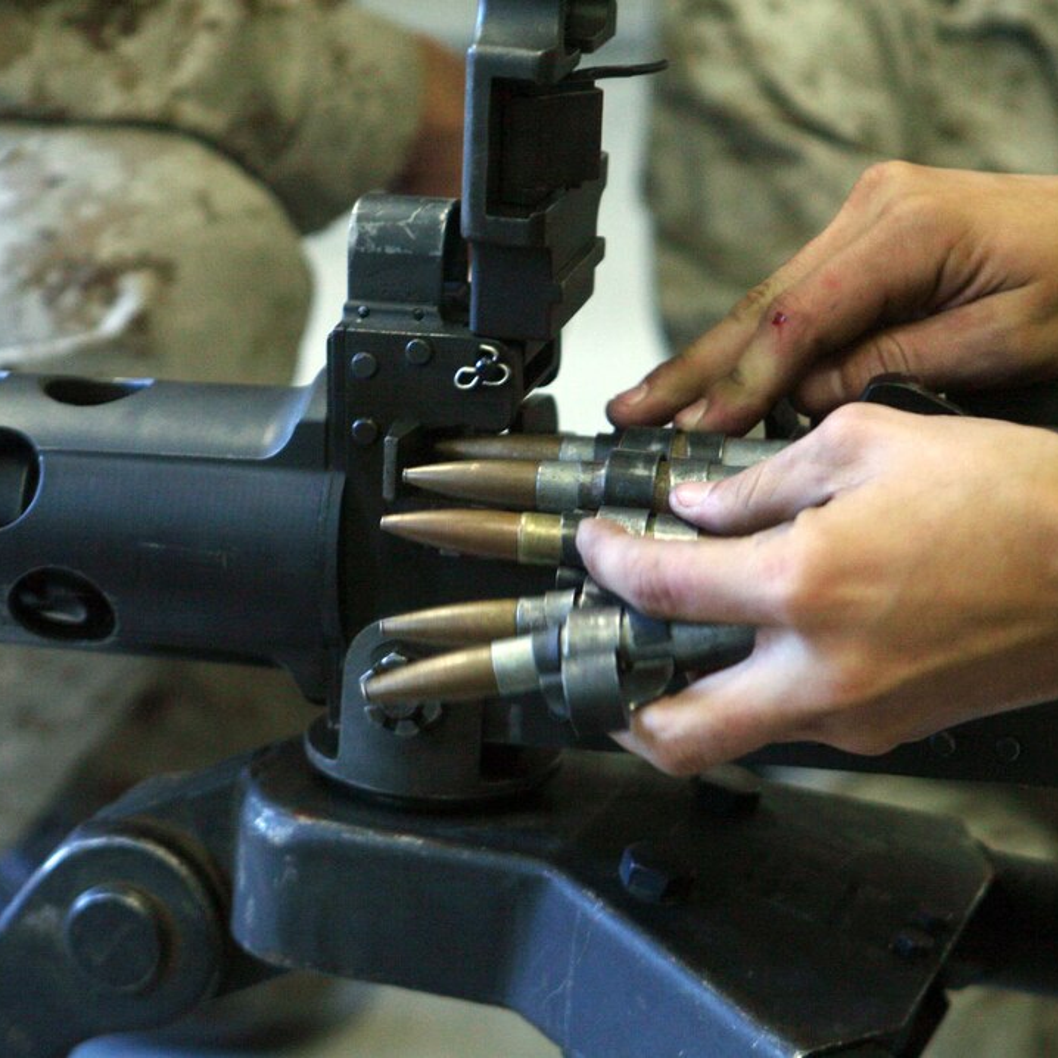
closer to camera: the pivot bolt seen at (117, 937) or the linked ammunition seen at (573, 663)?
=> linked ammunition
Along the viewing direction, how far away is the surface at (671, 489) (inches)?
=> 32.2
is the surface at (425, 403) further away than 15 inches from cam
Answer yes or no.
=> yes
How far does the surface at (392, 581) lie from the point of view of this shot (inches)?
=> 34.0
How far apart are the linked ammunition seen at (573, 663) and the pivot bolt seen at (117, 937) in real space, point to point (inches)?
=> 8.7
